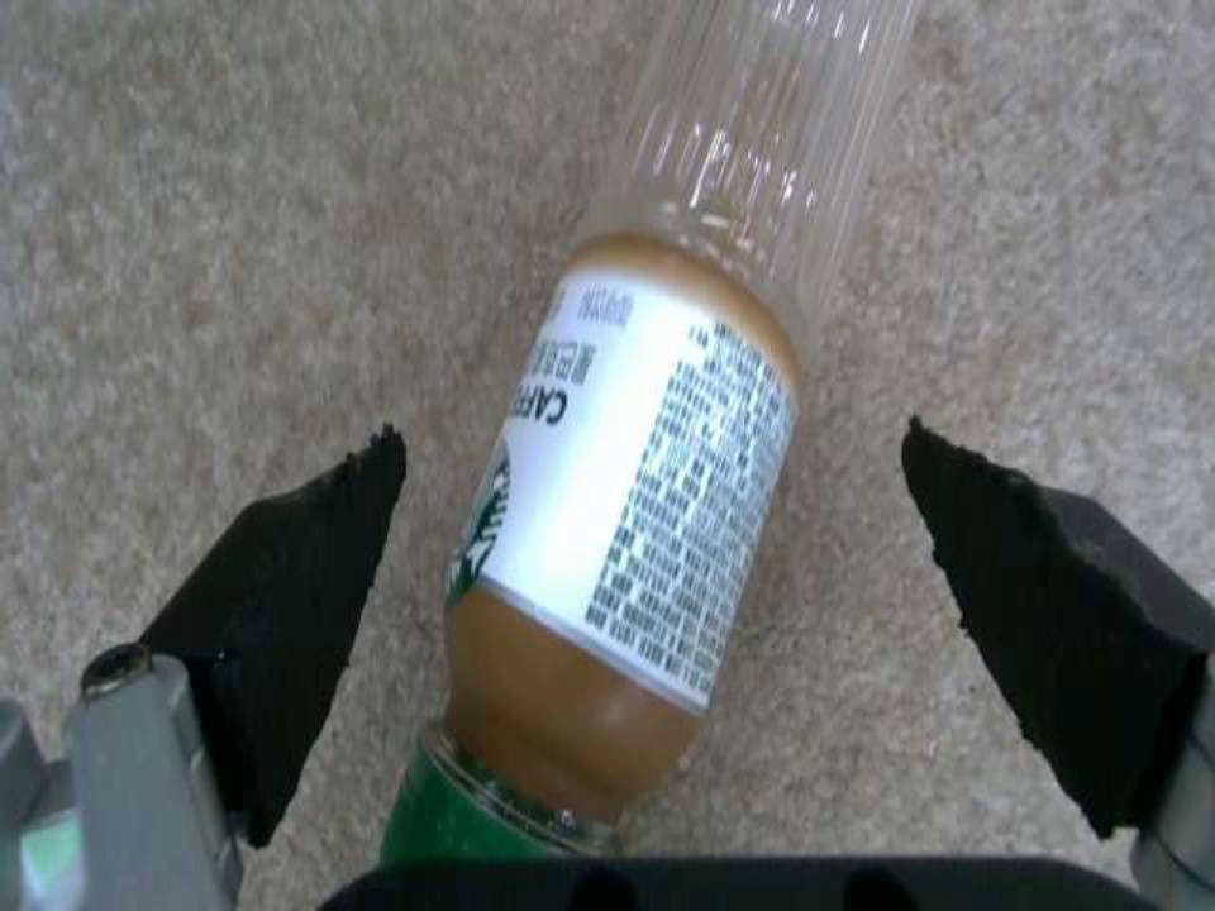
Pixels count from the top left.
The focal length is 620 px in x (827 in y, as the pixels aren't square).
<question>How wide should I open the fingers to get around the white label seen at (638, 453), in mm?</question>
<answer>Close to 48 mm.</answer>
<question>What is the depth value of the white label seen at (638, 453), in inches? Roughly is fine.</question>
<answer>Close to 4 in.</answer>
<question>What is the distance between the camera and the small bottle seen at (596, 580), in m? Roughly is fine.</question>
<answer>Maybe 0.10 m.</answer>
